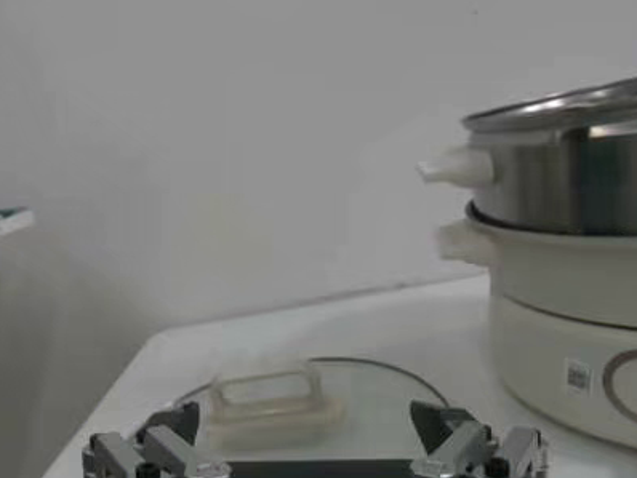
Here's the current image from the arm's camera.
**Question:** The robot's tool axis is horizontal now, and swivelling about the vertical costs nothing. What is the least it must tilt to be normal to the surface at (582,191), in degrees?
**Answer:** 1°

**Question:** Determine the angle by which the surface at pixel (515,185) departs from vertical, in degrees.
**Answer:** 1°

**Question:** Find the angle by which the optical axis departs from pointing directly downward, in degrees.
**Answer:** 77°

